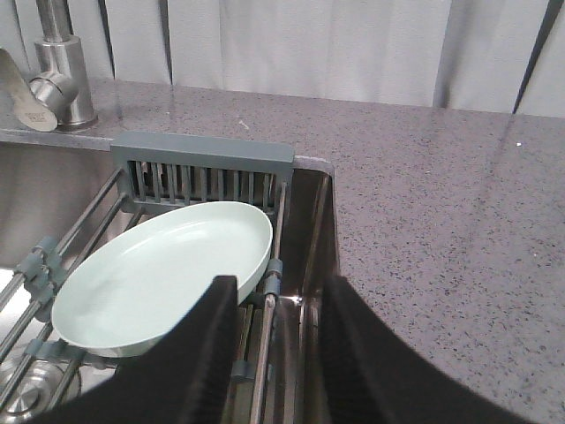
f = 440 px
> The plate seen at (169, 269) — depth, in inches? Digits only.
15.3
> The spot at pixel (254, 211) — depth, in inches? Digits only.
15.8
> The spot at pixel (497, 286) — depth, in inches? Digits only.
12.4
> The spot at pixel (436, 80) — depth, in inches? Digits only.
24.4
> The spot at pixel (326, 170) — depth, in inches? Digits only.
18.6
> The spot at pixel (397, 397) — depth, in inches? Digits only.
2.5
